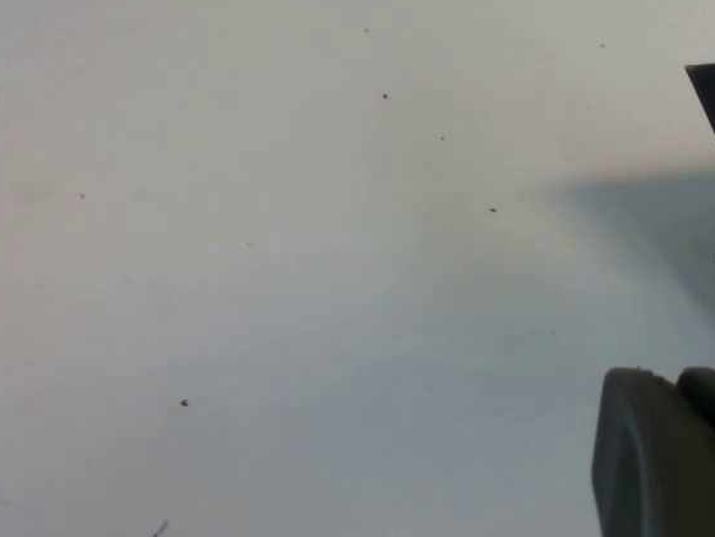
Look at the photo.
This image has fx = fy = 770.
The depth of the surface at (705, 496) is 7 cm.
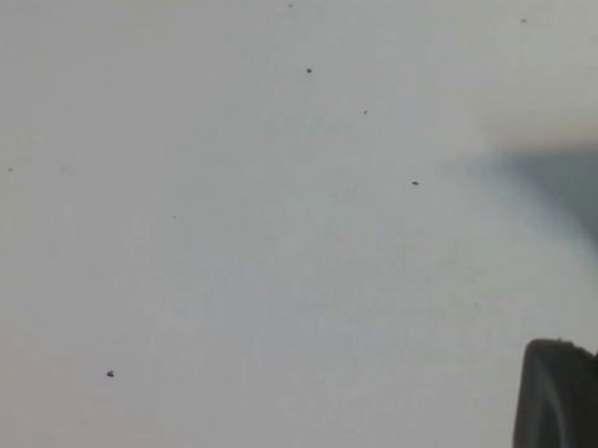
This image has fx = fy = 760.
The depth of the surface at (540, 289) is 32 cm.
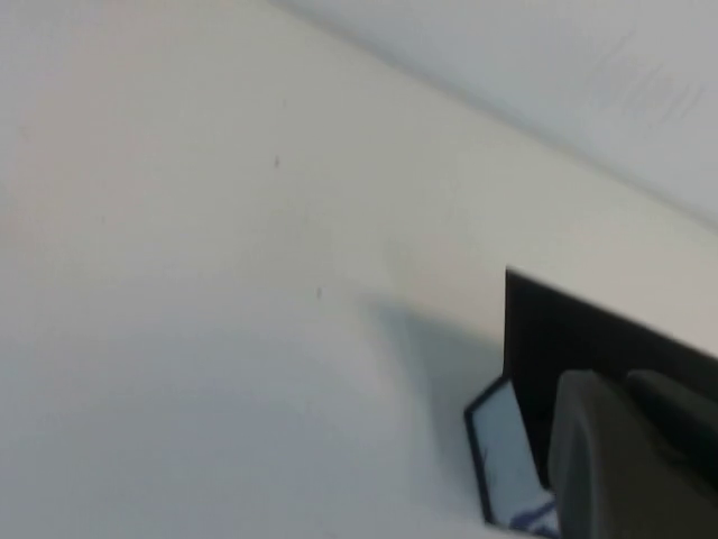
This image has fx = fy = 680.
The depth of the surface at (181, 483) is 28 cm.
